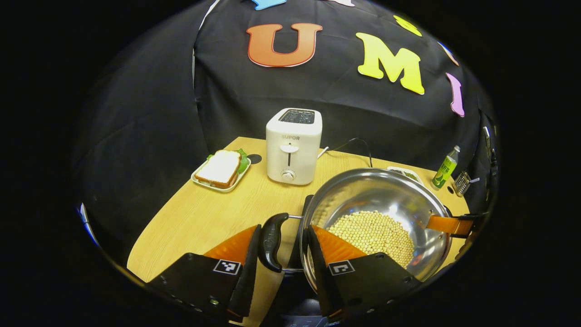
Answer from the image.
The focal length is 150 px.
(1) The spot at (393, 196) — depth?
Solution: The depth is 0.21 m.
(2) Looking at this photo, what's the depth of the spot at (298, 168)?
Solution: Around 0.32 m.
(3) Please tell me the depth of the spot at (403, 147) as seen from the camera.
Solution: Depth: 0.53 m.
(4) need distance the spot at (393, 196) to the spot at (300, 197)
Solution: My estimate is 0.20 m.
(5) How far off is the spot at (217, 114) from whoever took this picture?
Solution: Estimated at 0.61 m.
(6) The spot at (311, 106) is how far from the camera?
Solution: The depth is 0.54 m.
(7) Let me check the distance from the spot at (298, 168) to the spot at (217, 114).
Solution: About 0.55 m apart.
